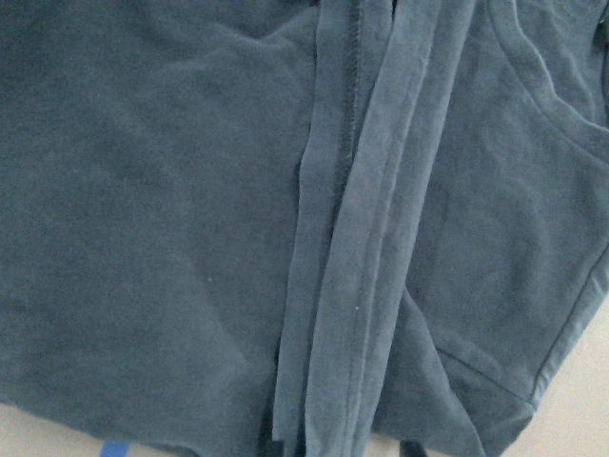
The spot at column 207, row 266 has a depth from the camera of 0.181 metres.
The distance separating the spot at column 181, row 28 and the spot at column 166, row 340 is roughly 0.136 metres.
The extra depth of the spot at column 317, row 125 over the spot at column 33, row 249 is 0.027 metres.
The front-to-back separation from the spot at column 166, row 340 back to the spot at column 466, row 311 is 0.031 metres.
